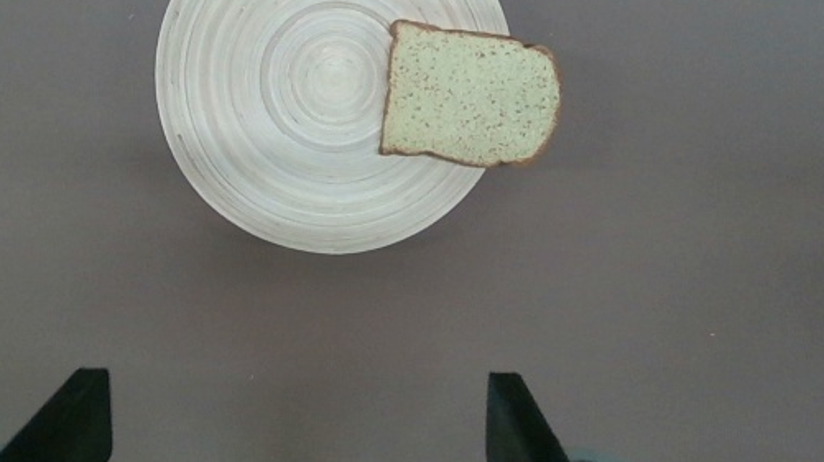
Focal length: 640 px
Relative position in the image: is the plate seen at 273,41 right or left of the bread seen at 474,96? Answer in JSON.
=> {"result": "left"}
If the goal is to widen the gap to the plate seen at 273,41, should the gripper travel up or down in the image? Answer in JSON.
=> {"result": "down"}
